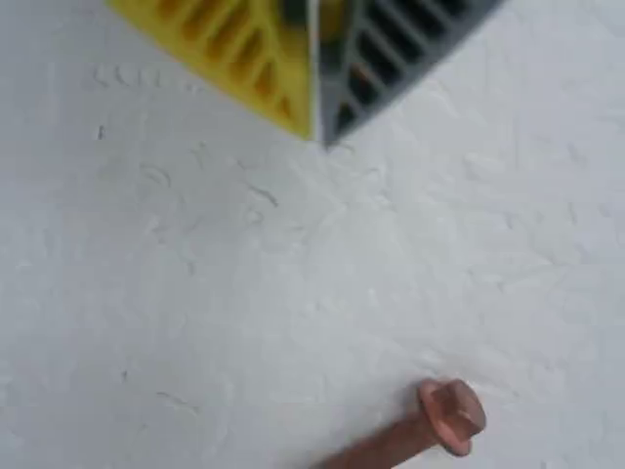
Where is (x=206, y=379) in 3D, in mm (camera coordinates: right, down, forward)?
(-44, 60, 183)

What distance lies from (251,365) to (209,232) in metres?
0.058

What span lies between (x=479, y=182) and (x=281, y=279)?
9.0 centimetres

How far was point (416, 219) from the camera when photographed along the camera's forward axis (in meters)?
0.181

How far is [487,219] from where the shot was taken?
0.181 metres

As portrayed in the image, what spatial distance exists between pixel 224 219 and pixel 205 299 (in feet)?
0.111

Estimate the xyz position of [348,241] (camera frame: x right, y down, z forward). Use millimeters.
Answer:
(15, 3, 181)

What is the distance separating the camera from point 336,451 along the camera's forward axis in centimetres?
18.6

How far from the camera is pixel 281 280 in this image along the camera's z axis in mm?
181

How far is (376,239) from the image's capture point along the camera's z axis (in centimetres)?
18.1

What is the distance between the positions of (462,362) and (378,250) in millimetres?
59

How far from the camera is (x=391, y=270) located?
182mm

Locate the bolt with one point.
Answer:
[430, 430]

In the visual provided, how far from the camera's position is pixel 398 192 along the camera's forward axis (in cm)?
18.0

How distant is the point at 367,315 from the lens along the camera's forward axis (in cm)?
18.3
